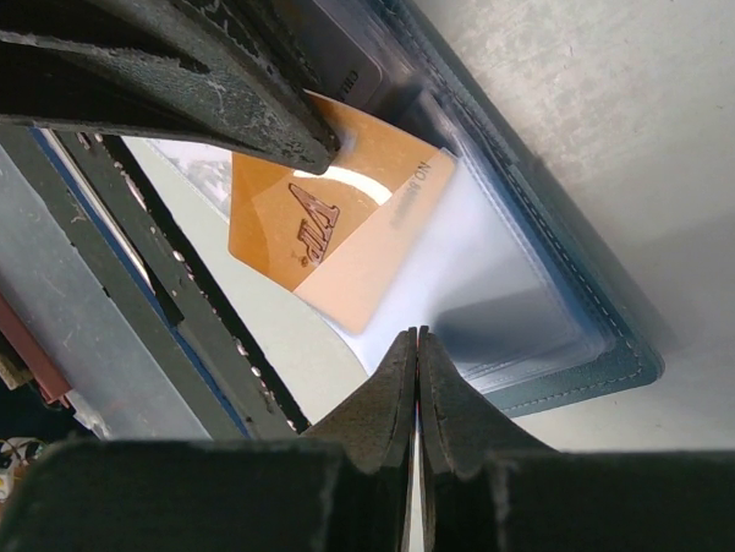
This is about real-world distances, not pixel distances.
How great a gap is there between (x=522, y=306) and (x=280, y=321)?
4.99 inches

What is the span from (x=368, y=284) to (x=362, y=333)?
24mm

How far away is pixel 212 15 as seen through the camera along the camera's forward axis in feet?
0.318

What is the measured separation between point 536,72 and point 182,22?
0.067 m

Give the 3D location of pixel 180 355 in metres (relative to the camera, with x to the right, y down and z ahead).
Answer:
(-0.108, 0.047, 0.320)

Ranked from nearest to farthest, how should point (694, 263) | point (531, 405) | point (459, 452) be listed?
point (459, 452) < point (694, 263) < point (531, 405)

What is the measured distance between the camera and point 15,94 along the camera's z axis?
11.5 centimetres

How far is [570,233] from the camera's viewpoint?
114 mm

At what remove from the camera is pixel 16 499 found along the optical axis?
0.034 meters

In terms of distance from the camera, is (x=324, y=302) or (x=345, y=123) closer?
(x=345, y=123)

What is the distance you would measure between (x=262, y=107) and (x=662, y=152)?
0.080 metres

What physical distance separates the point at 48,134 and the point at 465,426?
29.0cm

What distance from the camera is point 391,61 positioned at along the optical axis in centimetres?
11.5

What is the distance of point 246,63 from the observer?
0.104 meters

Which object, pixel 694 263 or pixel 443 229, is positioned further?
pixel 443 229

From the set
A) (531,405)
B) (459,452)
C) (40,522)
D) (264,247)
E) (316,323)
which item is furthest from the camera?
(316,323)

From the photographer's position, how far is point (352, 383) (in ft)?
0.707

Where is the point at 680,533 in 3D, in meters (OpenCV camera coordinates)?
(0.018, 0.015, 0.028)

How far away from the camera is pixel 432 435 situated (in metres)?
0.078

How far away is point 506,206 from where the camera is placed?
0.380ft

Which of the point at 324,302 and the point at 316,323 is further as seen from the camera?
the point at 316,323

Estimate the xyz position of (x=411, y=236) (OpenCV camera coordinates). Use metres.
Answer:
(0.012, -0.010, 0.137)

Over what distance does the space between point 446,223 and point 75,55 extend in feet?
0.283
